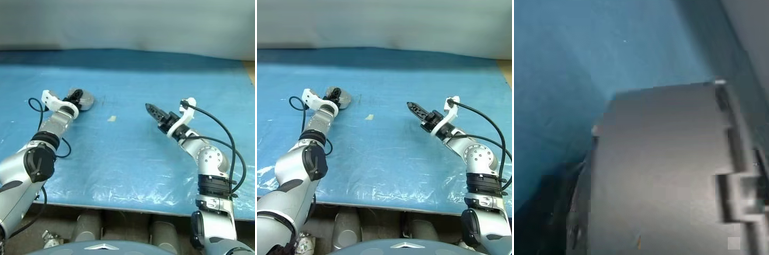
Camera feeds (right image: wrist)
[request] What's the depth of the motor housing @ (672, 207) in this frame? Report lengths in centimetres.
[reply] That's 5.9 centimetres.
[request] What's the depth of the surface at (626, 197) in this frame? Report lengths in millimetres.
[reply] The depth is 61 millimetres.
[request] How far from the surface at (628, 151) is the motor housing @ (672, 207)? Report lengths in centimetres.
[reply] Roughly 1.6 centimetres.
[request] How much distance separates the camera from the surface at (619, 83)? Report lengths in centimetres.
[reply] Looks like 16.4 centimetres.
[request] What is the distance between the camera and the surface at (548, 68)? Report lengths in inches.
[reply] The surface at (548, 68) sits about 4.8 inches away.
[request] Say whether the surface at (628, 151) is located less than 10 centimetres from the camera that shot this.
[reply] yes
